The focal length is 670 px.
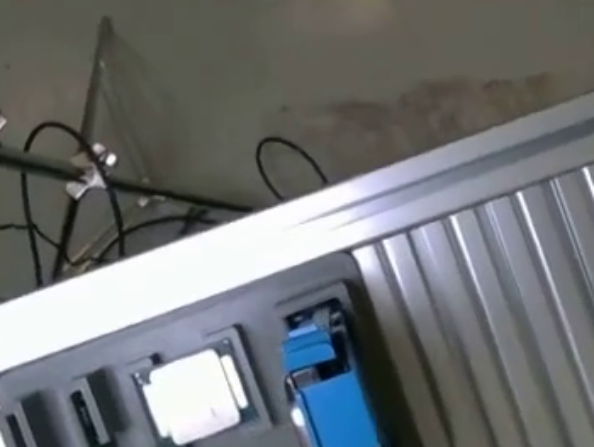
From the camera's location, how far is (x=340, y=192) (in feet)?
1.222

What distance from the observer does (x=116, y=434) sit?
36.6cm

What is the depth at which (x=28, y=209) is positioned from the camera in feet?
3.802

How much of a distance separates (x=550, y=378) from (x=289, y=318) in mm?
154

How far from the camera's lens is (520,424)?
0.366m

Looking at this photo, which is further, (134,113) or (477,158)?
(134,113)

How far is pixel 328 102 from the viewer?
48.41 inches

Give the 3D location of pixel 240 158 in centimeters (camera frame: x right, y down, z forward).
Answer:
(-10.2, -11.7, 122.8)

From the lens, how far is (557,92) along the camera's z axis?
1215mm

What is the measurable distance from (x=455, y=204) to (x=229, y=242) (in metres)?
0.127

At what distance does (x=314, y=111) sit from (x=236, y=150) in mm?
160

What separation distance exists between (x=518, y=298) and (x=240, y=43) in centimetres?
97.5

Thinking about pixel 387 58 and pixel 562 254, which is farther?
pixel 387 58

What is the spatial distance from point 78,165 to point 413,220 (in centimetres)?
57.3

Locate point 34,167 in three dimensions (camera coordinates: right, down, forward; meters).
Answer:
(-0.269, -0.058, 0.703)

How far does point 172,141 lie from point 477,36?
0.596 m

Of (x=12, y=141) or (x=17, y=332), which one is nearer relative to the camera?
(x=17, y=332)

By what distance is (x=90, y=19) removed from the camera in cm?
124.9

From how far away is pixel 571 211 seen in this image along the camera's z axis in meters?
0.368

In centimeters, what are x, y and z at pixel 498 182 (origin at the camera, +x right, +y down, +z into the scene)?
(11.3, -2.3, 36.9)

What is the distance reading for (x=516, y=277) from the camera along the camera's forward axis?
0.367m
